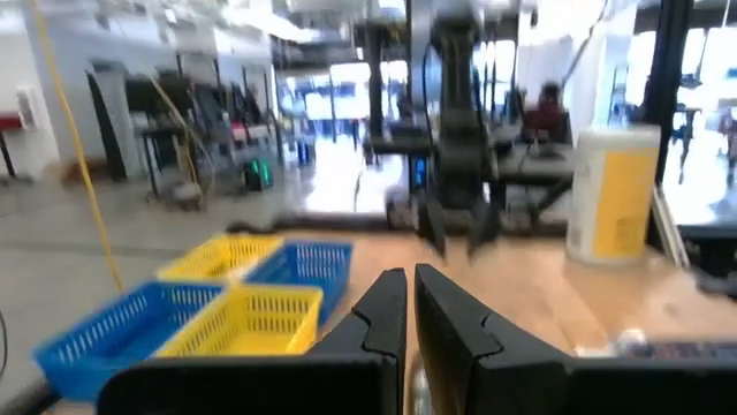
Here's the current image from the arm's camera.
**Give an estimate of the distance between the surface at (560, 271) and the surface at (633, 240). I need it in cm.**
approx 12.1 centimeters

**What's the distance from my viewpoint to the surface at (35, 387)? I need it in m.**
Depth: 0.349 meters.

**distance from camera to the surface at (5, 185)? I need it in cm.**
450.8 centimeters.

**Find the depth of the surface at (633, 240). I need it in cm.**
Roughly 56.1 centimeters from the viewpoint.

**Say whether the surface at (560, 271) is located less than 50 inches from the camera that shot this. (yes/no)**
yes

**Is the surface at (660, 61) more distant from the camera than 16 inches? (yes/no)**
yes

